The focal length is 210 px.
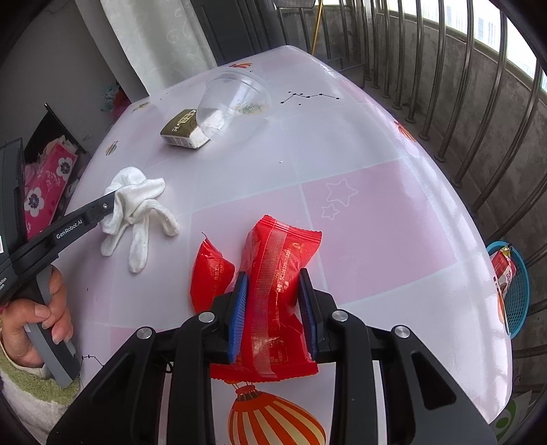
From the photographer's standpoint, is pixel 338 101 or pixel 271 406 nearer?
pixel 271 406

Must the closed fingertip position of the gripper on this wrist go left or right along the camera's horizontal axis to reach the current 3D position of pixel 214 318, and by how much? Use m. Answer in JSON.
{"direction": "left", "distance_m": 0.023}

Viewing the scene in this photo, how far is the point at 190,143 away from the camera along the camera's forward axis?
211mm

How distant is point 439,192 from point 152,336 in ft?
0.659

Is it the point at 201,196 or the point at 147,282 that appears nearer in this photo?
the point at 147,282

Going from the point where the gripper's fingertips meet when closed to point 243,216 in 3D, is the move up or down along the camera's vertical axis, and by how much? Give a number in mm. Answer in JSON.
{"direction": "up", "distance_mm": 44}

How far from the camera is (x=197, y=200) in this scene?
0.183m

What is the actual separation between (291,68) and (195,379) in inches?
16.11

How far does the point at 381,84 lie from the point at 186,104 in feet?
4.134

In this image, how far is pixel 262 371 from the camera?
3.28 inches

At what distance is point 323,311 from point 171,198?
0.179m

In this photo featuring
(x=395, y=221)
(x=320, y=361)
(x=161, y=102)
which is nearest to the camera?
(x=320, y=361)

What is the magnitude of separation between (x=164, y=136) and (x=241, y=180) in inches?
5.51

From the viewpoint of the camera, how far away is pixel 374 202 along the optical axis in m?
0.139

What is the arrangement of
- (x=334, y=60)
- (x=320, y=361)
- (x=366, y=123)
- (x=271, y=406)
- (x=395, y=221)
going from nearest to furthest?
(x=320, y=361)
(x=271, y=406)
(x=395, y=221)
(x=366, y=123)
(x=334, y=60)

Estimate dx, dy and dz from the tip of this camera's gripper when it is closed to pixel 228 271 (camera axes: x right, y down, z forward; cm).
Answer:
(-3.0, -0.7, 0.5)

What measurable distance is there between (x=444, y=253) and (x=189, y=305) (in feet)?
0.596

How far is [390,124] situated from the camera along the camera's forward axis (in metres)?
0.174

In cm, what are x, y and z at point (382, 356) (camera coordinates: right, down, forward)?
(4.2, 4.9, 6.1)

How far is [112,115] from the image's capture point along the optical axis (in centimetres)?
94.0

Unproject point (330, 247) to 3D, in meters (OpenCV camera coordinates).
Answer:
(0.037, 0.014, 0.132)

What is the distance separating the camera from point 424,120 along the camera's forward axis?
0.741m

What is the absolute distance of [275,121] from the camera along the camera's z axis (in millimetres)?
215

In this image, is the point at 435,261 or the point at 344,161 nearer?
the point at 435,261

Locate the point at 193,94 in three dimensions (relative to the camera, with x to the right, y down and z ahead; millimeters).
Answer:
(-168, -278, 359)

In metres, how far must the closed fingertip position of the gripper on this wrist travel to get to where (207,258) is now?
0.048

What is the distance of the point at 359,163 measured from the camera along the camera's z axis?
158 mm
